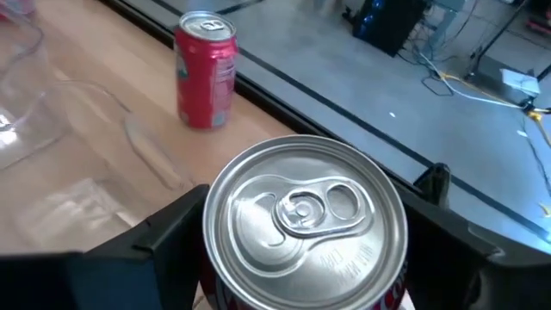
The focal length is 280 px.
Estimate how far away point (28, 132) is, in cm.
29.6
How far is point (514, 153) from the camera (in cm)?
194.4
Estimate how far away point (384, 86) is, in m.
2.114
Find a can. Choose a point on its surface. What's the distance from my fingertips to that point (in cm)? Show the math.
Where the fingertips would meet: pixel (302, 203), depth ≈ 10.9 cm
Can: pixel (305, 224), depth ≈ 7.2 cm
Ahead = object depth - fingertip depth = 7.2 - 10.9 = -3.7 cm
Right of the fingertips ≈ -0.3 cm
Down from the fingertips ≈ -0.1 cm
Distance = √(ahead² + right² + down²) = √((-3.7)² + (-0.3)² + (-0.1)²) = 3.7 cm
